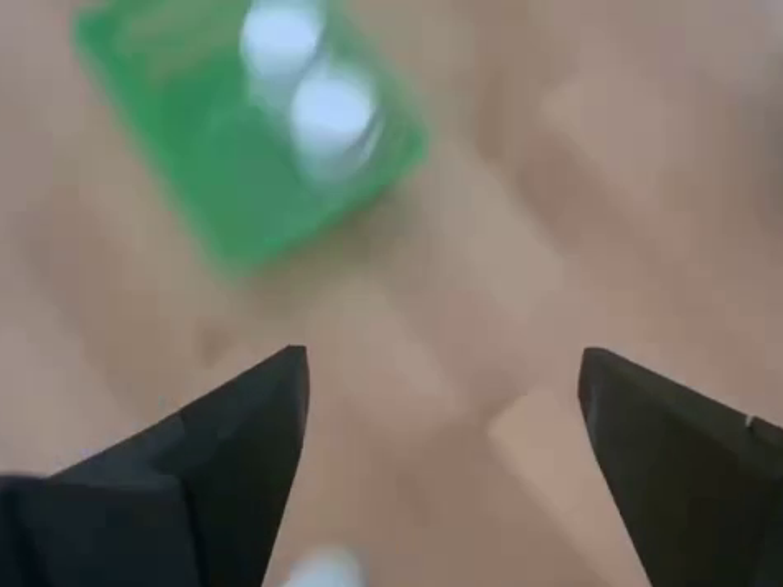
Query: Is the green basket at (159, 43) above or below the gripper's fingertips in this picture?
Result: above
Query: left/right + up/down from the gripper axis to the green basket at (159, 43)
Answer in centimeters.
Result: left 14.0 centimeters; up 8.3 centimeters
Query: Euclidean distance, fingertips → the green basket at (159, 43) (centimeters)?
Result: 27.4 centimeters
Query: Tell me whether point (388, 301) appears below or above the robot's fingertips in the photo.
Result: above
